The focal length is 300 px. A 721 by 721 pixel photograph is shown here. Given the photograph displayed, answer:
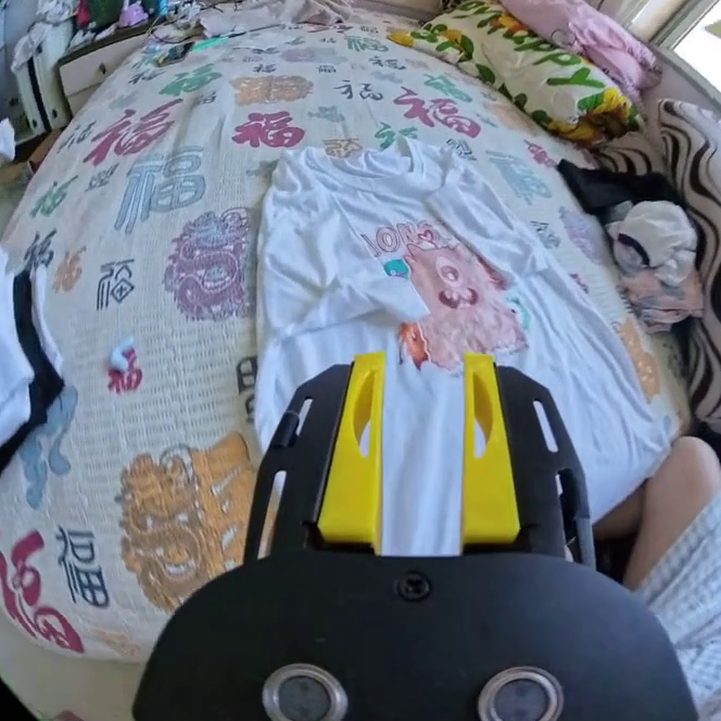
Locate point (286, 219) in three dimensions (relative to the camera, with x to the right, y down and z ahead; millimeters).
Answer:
(-101, -177, 366)

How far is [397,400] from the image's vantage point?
1.027 feet

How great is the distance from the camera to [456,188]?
437 millimetres

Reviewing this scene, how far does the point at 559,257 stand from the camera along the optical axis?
441 mm

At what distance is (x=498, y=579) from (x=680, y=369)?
78.3cm

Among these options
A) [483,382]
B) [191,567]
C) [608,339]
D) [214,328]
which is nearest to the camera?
[483,382]

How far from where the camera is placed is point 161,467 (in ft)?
0.860

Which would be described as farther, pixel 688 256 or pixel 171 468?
pixel 688 256

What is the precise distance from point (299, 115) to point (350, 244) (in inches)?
13.21

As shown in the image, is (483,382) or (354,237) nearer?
(483,382)

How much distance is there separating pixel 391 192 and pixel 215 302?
0.937ft

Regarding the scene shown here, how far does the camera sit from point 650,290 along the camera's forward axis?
0.427 metres

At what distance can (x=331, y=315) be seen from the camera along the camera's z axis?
1.095 feet

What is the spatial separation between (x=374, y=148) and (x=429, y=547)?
0.578 m

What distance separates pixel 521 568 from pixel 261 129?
0.614m

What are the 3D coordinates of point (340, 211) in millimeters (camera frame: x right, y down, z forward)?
(-33, -198, 382)

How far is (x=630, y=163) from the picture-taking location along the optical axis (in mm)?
580

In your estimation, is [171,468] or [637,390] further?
[637,390]

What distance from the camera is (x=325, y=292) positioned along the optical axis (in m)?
0.341

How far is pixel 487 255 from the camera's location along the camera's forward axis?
1.307 feet

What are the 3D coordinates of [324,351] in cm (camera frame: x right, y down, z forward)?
(-3.8, -0.9, 31.9)

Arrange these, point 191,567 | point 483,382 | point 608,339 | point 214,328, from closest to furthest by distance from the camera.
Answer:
1. point 483,382
2. point 191,567
3. point 214,328
4. point 608,339

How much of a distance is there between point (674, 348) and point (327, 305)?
757mm
